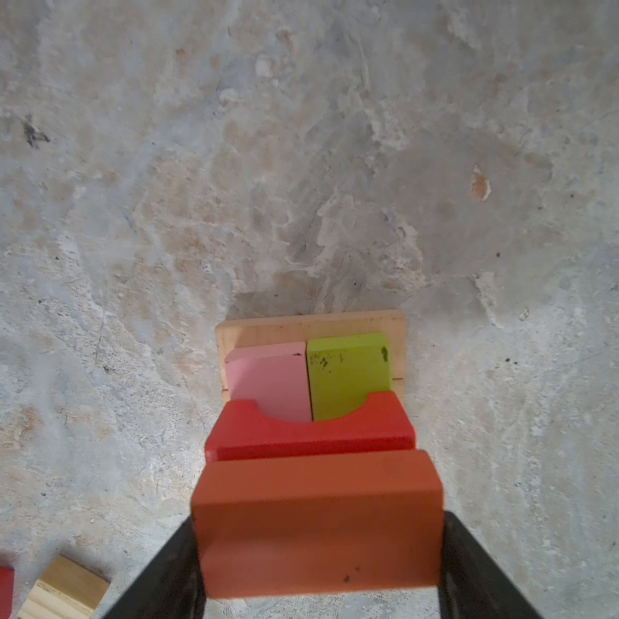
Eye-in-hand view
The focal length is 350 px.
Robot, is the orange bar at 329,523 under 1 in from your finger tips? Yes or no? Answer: Yes
